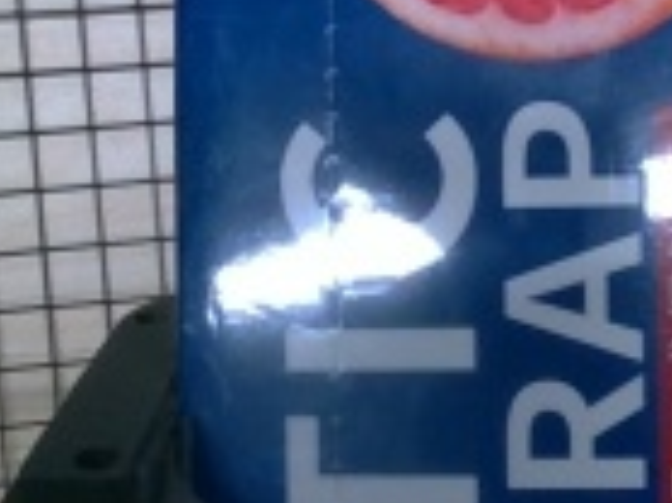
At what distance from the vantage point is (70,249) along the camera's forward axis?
23.3 centimetres

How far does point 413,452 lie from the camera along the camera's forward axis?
67 millimetres

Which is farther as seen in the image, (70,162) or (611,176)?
(70,162)

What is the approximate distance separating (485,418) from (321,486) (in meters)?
0.01

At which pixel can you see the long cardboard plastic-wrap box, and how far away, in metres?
(490, 355), 0.067 metres

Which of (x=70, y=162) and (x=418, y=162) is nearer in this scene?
(x=418, y=162)

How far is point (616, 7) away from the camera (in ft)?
0.22

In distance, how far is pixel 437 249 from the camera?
0.224 ft

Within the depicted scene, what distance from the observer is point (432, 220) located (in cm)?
6.8

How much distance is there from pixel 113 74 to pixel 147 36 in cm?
1.1

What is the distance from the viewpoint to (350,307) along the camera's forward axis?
2.71 inches

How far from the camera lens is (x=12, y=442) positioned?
23.3 centimetres

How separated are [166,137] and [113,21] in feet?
0.09

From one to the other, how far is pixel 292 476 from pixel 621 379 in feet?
0.07

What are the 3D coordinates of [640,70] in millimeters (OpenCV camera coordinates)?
(20, -12, 68)

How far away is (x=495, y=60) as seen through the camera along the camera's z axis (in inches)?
2.70

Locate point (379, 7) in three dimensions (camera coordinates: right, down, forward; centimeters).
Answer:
(0.3, -1.6, 7.0)
